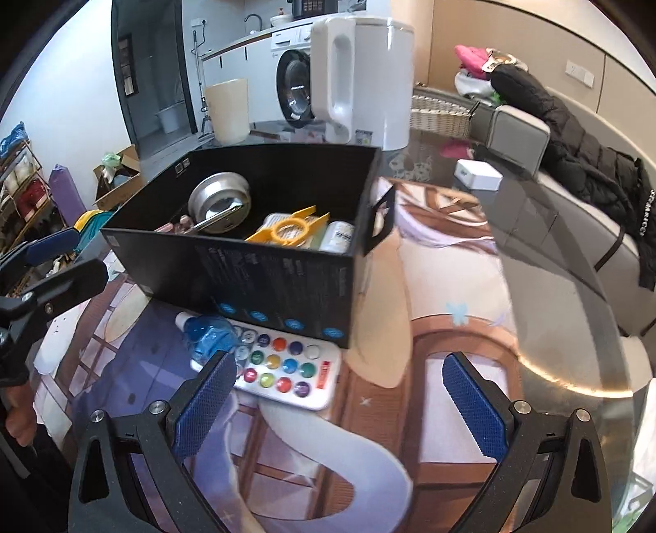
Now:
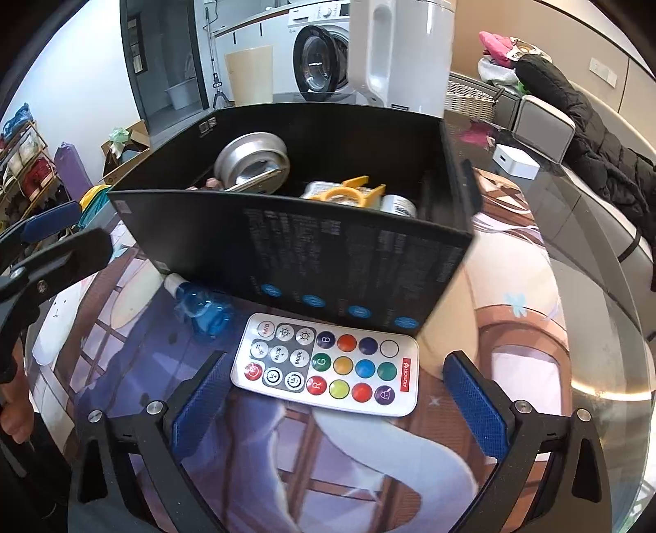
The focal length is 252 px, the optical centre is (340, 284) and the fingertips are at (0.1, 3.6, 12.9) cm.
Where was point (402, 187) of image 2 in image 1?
[345, 214]
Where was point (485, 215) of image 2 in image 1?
[433, 231]
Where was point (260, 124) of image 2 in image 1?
[226, 164]
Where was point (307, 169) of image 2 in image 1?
[266, 202]
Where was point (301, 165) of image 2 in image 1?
[261, 199]
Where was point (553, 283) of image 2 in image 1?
[503, 290]
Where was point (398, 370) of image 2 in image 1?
[317, 370]
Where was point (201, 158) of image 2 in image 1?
[177, 196]
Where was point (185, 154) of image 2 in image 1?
[164, 193]
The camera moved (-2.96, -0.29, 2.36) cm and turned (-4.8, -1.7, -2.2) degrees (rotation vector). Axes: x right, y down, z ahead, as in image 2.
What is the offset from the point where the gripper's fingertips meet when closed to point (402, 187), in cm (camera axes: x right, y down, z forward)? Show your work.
In image 1: (345, 214)
Lens distortion: too large to triangulate
Estimated depth ≈ 17.2 cm
Right of the camera ≈ 4.6 cm
Down from the camera ≈ -7.1 cm
From the fingertips = (right, down, depth) − fingertips = (4.6, -7.1, 17.2) − (0.1, 3.6, 12.9) = (4.5, -10.7, 4.3) cm
Would closing now pinch that exact spot? no
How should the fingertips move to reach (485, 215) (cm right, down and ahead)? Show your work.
In image 1: (433, 231)
Lens distortion: too large to triangulate
Estimated depth ≈ 18.1 cm
Right of the camera ≈ 12.2 cm
Down from the camera ≈ -5.7 cm
From the fingertips = (right, down, depth) − fingertips = (12.2, -5.7, 18.1) − (0.1, 3.6, 12.9) = (12.1, -9.3, 5.2) cm
Would closing now pinch that exact spot? no
